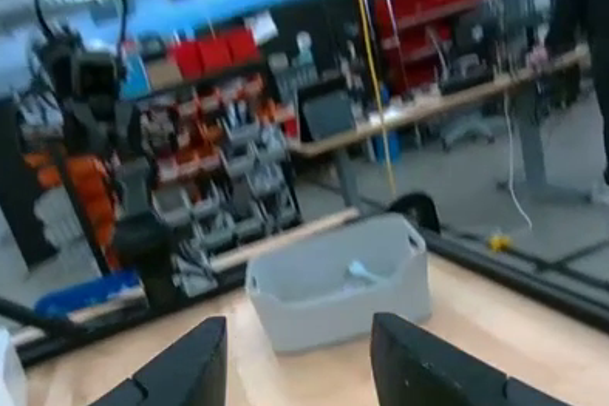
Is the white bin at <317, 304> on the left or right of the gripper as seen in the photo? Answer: right
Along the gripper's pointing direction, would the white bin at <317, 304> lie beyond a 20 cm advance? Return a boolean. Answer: true
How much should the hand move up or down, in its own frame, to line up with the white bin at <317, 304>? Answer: 18.1 cm down
